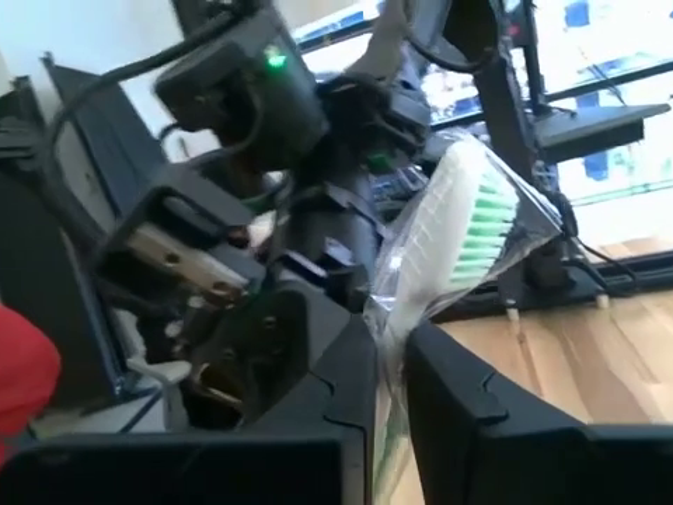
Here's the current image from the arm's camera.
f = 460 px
Operator: What distance is the spot at (410, 375) from the camera at?
a: 8.7 cm
b: 16.6 cm
Robot: a
Operator: What distance is the spot at (659, 334) from the camera at?
a: 24.3 cm
b: 44.2 cm
Robot: b
Operator: What distance is the spot at (250, 66) from the camera at?
a: 19.5 cm
b: 13.2 cm
Robot: a
Operator: What distance is the spot at (180, 83) from the camera at?
a: 4.3 cm
b: 7.1 cm
c: 11.7 cm
d: 19.5 cm
Robot: d
Operator: What distance is the spot at (568, 227) from the camera at?
a: 31.2 cm
b: 56.5 cm
Robot: b
Operator: What distance is the spot at (229, 212) from the camera at?
a: 15.2 cm
b: 7.2 cm
Robot: a
